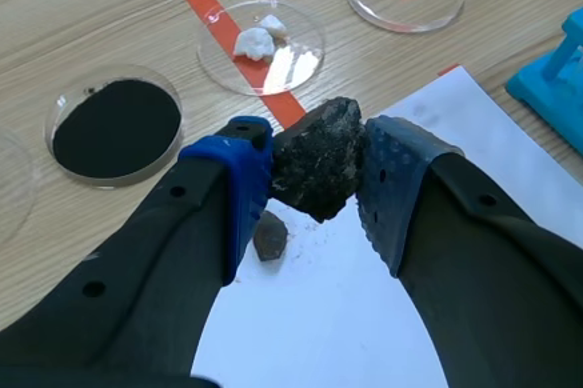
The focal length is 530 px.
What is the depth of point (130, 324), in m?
0.072
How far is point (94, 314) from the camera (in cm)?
7.2
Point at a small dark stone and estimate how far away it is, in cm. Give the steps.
Pixel: (271, 232)
Edge pixels: (261, 261), (278, 218)
Span in pixels = sqrt((278 - 261)^2 + (261 - 218)^2) = 46 px
True span ≈ 2.4 cm
Distance = focal length * true span / span in pixels = 530 * 2.4 / 46 = 27.7 cm
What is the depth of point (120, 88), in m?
0.349
